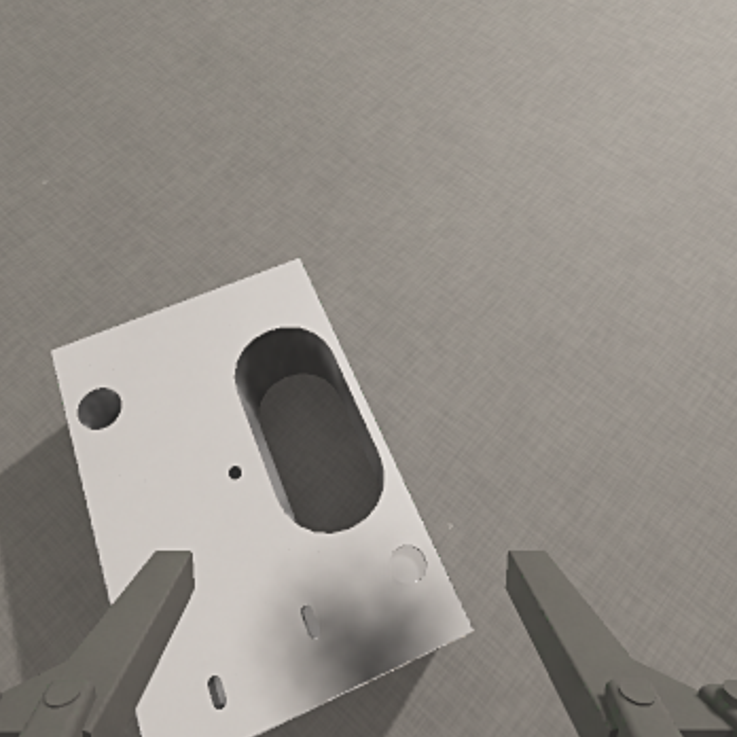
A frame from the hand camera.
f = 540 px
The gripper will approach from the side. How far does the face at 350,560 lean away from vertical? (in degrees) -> about 90°
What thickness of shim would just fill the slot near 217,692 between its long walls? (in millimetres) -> about 6 millimetres
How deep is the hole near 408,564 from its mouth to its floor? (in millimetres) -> about 4 millimetres
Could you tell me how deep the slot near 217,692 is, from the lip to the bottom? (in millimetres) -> about 11 millimetres
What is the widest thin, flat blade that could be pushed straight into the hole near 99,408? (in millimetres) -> about 23 millimetres
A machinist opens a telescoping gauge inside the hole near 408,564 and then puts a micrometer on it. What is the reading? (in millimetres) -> about 17 millimetres
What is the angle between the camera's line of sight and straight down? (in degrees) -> about 23°
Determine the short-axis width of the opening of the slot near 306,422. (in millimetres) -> about 54 millimetres
